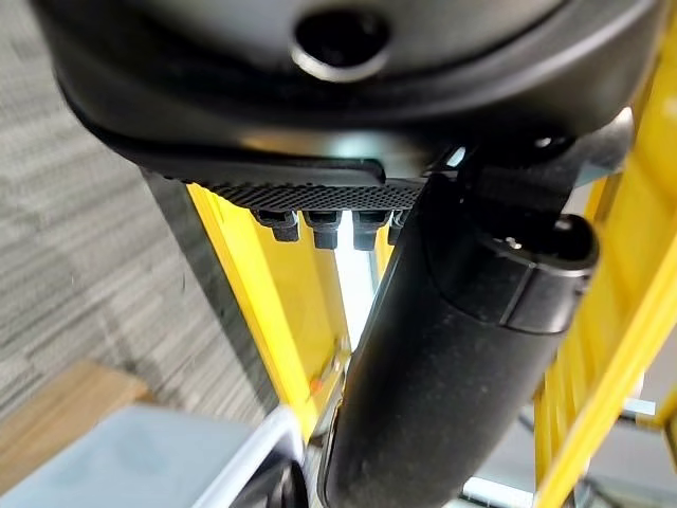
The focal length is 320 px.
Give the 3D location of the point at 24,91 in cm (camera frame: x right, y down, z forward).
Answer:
(-56.3, -29.7, 52.6)

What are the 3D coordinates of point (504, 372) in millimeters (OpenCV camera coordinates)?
(29, 21, 63)

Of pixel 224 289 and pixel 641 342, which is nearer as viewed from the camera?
pixel 641 342

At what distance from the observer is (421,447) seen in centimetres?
7.3

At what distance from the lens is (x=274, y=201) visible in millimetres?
97

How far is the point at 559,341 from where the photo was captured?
0.205ft

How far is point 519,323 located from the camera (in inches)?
2.32

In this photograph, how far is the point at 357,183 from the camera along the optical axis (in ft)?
0.219

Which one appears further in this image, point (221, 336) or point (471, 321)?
point (221, 336)

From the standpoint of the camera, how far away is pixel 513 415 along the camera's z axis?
2.63 inches

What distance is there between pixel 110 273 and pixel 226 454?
524mm

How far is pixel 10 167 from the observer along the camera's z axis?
0.523 m

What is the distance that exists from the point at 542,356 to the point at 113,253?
85.5cm

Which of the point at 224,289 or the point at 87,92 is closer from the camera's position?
the point at 87,92

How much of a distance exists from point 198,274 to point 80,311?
29.7 cm

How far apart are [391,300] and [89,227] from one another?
0.806 metres

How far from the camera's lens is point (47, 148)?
0.568m

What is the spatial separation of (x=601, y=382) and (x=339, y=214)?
65.9 cm

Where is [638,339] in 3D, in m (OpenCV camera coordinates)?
(0.448, 0.115, 0.508)

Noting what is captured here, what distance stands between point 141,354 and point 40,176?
0.438 metres

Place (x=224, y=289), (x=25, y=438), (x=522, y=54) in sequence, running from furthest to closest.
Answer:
(x=224, y=289) → (x=25, y=438) → (x=522, y=54)

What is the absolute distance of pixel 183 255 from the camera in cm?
86.6

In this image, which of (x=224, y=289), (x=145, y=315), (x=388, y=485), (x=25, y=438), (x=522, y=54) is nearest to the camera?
(x=522, y=54)
